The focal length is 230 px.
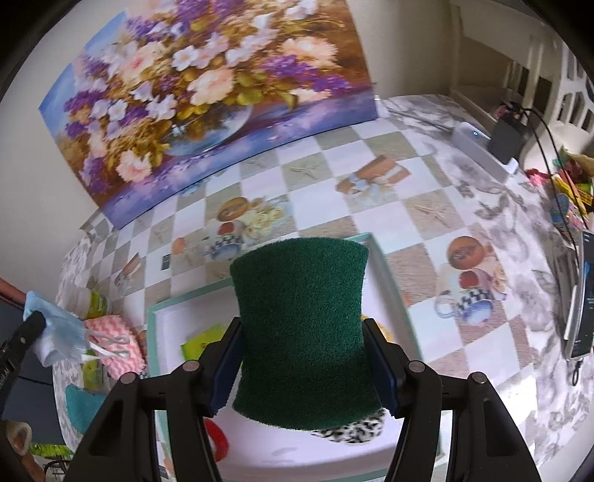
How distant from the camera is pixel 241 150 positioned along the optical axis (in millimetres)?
343

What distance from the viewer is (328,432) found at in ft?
0.513

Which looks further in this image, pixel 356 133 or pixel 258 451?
pixel 356 133

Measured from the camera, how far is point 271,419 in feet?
0.265

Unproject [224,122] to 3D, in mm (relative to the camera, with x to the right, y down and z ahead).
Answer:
(-122, -223, 303)

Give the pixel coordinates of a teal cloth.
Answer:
(80,406)

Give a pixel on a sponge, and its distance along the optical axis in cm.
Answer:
(301, 323), 9.7 cm

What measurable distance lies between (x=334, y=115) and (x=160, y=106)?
0.290m

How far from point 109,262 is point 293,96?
49.7 cm

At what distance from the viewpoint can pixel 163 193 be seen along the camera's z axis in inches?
14.61

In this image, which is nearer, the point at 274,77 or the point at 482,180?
the point at 482,180

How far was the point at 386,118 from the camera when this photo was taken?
0.321 meters

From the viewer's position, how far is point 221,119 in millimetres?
297

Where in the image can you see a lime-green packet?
[201, 345]

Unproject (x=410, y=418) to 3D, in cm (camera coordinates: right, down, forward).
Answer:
(3.2, 4.6, 4.9)

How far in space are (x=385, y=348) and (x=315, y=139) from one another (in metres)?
0.343

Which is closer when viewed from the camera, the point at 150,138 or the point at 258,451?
the point at 258,451

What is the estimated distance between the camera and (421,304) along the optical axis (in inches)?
8.11

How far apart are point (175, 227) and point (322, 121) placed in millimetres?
303

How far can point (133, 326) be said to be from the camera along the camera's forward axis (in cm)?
28.8
